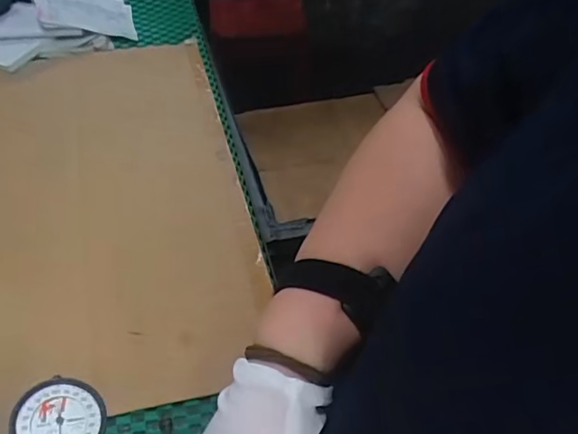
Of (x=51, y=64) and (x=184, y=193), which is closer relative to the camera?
(x=184, y=193)

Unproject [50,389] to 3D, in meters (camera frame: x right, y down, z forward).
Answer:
(-0.148, 0.107, 0.305)

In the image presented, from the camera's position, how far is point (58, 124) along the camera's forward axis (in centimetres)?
74.0

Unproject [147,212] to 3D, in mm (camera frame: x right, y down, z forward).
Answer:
(-176, -6, 638)

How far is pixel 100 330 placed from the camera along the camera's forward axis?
532 millimetres

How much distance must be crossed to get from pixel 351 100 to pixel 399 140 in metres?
1.56

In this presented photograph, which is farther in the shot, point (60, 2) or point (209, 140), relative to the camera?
point (60, 2)

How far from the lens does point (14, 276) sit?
1.926 feet

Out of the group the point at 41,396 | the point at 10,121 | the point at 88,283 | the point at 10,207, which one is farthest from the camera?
the point at 10,121

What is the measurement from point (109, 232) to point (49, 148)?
0.19 meters

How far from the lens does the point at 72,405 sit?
11.98 inches

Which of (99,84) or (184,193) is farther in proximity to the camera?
(99,84)

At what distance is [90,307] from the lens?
0.56 m

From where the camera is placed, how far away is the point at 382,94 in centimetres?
186.9

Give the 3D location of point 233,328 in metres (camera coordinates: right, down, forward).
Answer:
(-0.057, 0.114, 0.527)

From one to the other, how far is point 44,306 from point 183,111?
1.144 ft

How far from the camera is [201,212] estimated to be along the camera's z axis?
63.9 cm

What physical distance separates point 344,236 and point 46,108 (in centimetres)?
60.8

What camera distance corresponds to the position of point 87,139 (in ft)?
2.38

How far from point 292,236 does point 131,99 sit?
310 mm

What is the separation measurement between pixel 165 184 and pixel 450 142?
410 mm

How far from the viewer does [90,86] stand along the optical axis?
0.78 m

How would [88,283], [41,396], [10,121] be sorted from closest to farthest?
1. [41,396]
2. [88,283]
3. [10,121]
